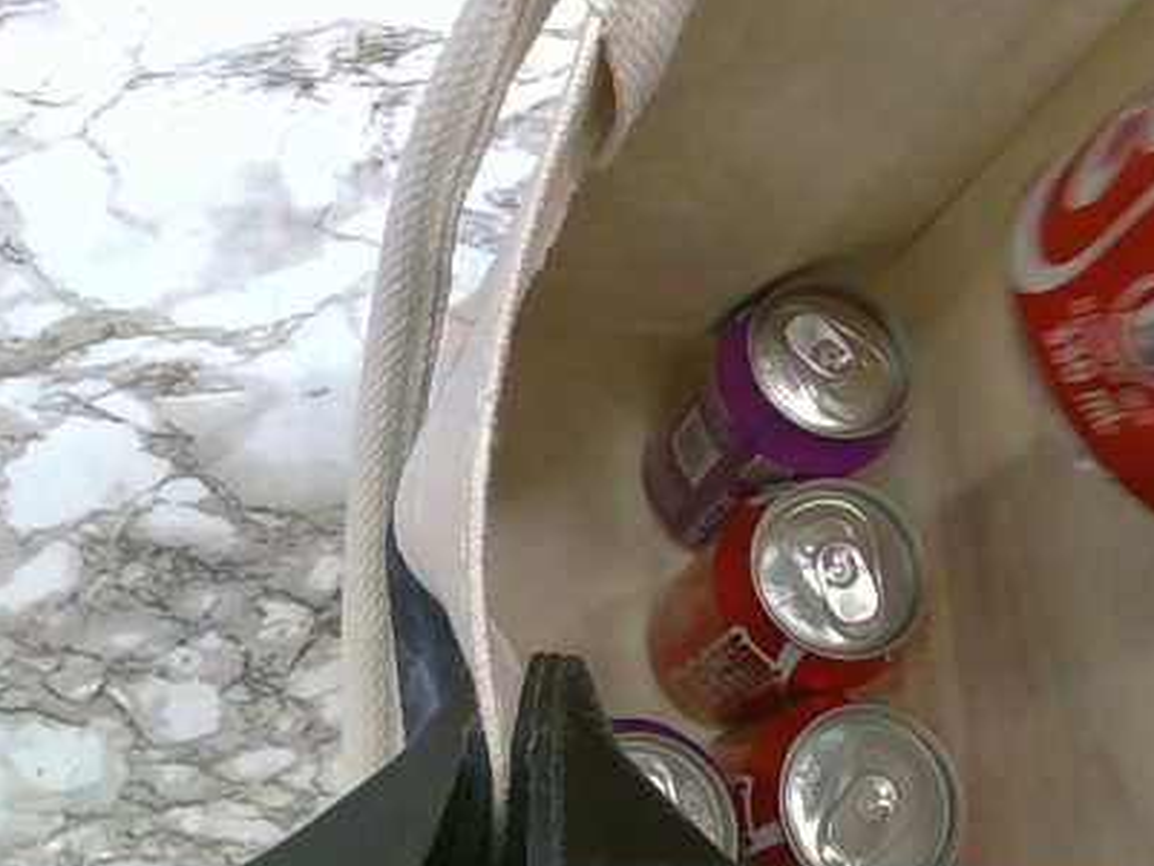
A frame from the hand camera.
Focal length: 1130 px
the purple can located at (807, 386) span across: 5.5 cm.
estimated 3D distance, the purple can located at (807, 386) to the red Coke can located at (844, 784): 11.8 cm.
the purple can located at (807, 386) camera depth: 34.2 cm.
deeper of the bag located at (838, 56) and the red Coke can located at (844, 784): The red Coke can.
